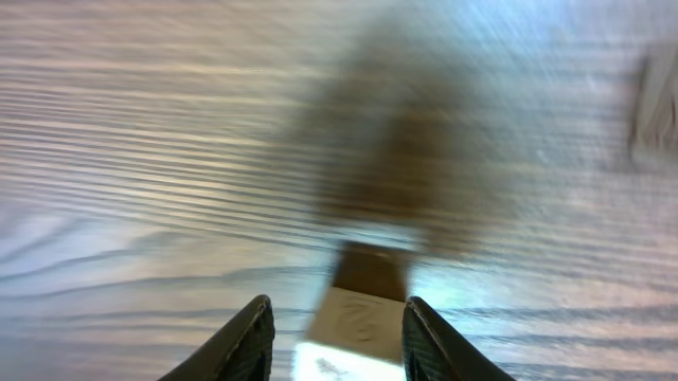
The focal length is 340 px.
Prompt: Give me the range from the camera to the point at <619, 308>. (Unit: metres) Just the number.
Response: 0.104

Prompt: Depth reading at the point at <529, 240>, in metres? Just the number.
Response: 0.105

Prompt: the depth at the point at <614, 271>, in metres? Just the number.
Response: 0.102

Prompt: What depth does the camera see the point at <202, 207> at, in metres? Just the number.
Response: 0.129

Prompt: From this vantage point, how far off is the point at <203, 231>, in metres? Just the number.
Response: 0.132

Prompt: Find the real distance, not the image one, between the point at <529, 240> and the point at <614, 271>. (Unit: metres) Just the number.
Response: 0.026

Prompt: Depth-wise, the point at <65, 243> or the point at <441, 66>: which comes first?
Response: point at <441, 66>

Prompt: What's the straight distance from the point at <202, 207> over to the point at <619, 308>, in metres? Just the number.
Response: 0.142

